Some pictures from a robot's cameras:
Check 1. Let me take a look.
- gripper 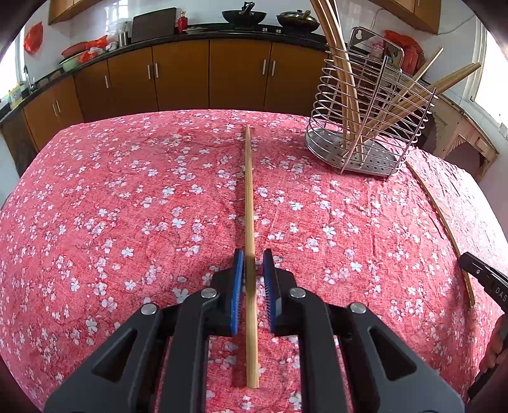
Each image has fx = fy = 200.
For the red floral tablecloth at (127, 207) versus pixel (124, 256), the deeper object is the red floral tablecloth at (127, 207).
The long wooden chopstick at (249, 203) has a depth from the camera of 0.16 m.
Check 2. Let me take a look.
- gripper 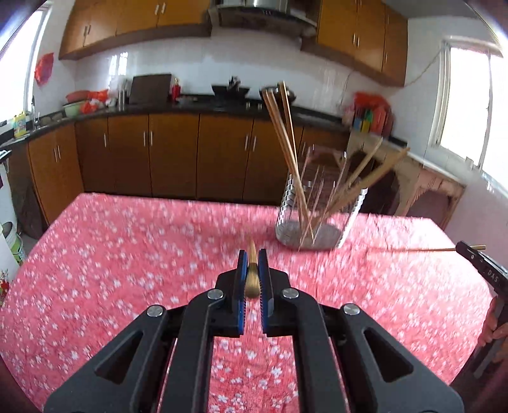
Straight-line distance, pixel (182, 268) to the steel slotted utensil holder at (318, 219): 0.24 m.
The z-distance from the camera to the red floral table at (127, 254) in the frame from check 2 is 0.26 m.
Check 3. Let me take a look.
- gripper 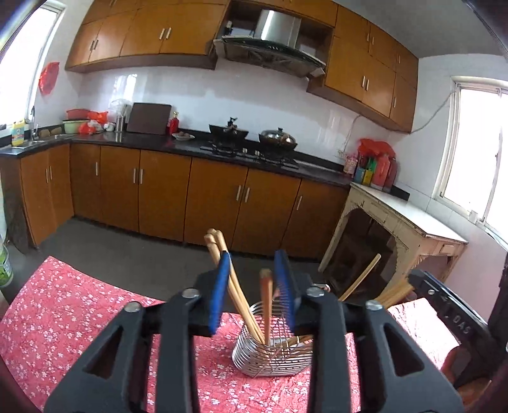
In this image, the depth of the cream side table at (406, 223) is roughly 0.74 m.
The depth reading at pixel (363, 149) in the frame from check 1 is 0.23 m.
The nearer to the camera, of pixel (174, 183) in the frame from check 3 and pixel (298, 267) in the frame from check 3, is pixel (174, 183) in the frame from check 3.
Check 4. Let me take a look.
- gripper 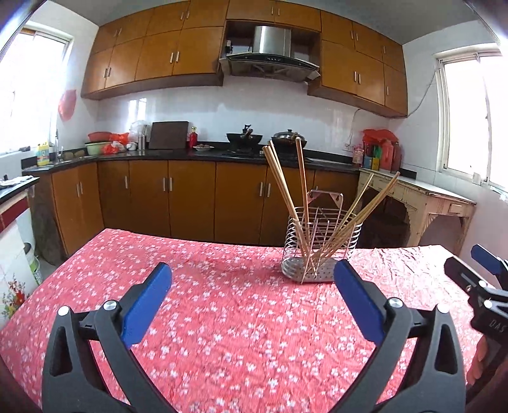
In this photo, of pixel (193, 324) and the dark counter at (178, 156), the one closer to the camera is pixel (193, 324).
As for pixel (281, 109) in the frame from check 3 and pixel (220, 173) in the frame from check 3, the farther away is pixel (281, 109) in the frame from check 3.
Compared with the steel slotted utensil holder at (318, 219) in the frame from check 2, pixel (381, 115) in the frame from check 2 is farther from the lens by 1.13 m.
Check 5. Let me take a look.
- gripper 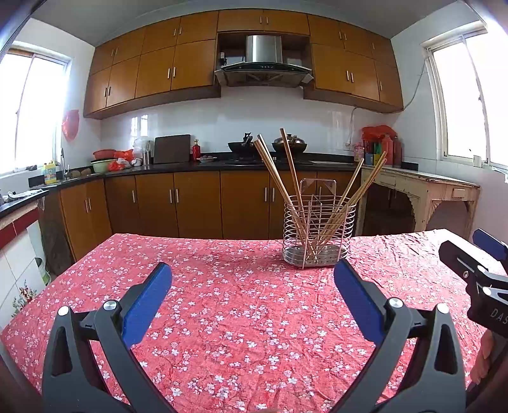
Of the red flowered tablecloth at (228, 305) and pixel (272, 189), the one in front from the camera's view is the red flowered tablecloth at (228, 305).
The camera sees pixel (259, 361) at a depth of 0.17 m.
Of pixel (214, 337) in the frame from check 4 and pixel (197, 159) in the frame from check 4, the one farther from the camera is pixel (197, 159) in the frame from check 4.
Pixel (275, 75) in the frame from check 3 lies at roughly 1.50 m from the camera.
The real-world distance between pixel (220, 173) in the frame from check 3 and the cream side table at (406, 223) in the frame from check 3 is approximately 1.13 m.
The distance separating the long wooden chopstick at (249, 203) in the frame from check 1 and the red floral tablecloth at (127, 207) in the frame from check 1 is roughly 0.11 m.
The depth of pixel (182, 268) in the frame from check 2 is 0.26 m.
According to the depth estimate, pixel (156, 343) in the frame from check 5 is 0.18 m from the camera.
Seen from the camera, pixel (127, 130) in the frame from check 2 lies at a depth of 1.14 m.
